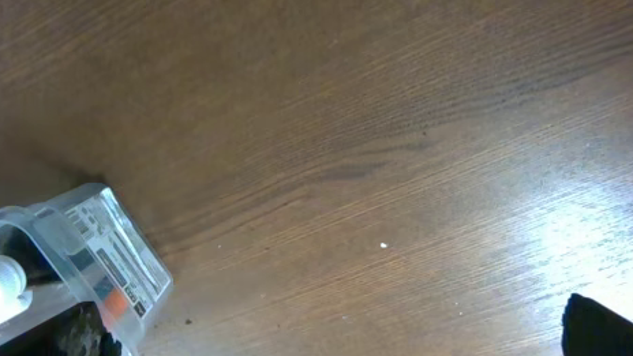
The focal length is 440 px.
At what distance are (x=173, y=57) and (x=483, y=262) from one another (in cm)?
28.0

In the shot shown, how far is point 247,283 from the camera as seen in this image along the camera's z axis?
36.9 cm

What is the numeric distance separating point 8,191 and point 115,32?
16.7 cm

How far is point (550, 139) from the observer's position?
0.311 m

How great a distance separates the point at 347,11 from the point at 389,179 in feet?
0.406

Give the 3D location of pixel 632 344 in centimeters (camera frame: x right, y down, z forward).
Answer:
(5.1, 2.7, 7.2)

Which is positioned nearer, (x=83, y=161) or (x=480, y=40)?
(x=480, y=40)

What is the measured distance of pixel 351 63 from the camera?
0.308m

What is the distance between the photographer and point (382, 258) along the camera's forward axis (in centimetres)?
35.1

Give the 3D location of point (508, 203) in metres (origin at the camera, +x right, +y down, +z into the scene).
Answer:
(0.142, 0.019, 0.328)

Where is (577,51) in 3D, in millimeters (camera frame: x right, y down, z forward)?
(175, -85, 292)

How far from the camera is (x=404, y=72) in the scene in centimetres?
30.7

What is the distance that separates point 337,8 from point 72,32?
19.4 centimetres

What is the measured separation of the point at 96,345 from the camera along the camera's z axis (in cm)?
8.7

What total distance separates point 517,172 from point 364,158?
11.1cm

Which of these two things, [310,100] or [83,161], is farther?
[83,161]

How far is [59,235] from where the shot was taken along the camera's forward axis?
0.892ft

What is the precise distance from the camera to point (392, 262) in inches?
13.82

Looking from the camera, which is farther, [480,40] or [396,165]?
[396,165]

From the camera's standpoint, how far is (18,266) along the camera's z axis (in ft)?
0.865

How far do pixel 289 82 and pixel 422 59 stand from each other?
0.094m
